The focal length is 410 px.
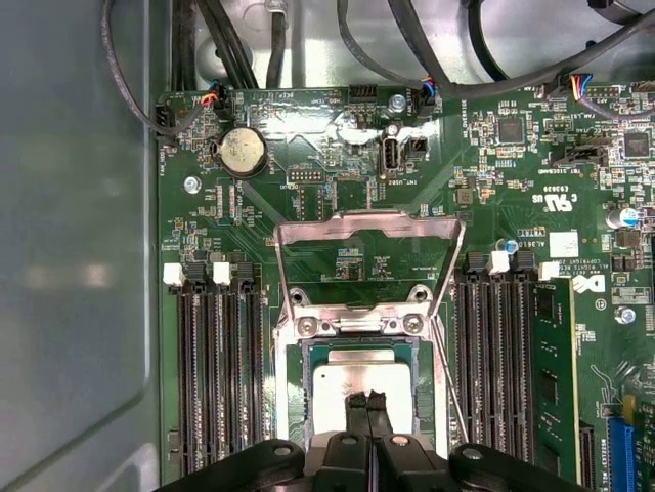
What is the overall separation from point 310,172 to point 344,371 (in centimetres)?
8.9

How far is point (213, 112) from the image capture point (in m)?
0.186

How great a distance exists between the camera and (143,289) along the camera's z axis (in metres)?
0.174

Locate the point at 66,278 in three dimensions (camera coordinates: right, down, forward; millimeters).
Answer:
(-79, 7, 122)

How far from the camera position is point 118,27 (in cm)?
15.4

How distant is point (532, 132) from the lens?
18.5 centimetres

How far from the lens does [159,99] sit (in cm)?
18.5

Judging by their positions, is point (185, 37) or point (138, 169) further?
point (185, 37)

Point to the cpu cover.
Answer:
[363,227]

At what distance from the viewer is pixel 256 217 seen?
18.4 cm

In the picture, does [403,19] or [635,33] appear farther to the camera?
[635,33]

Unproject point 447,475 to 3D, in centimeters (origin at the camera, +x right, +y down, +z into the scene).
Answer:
(2.8, 5.1, 9.3)

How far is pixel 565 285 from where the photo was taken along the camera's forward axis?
0.153 m

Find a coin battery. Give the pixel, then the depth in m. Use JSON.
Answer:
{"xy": [244, 153], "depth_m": 0.179}

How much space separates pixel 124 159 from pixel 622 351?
0.230 metres

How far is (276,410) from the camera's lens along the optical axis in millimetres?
179

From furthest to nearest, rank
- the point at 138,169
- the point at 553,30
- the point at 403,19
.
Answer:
the point at 553,30 → the point at 138,169 → the point at 403,19

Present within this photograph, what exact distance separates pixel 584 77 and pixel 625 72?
5.0 cm

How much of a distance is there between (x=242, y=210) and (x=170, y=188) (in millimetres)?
35
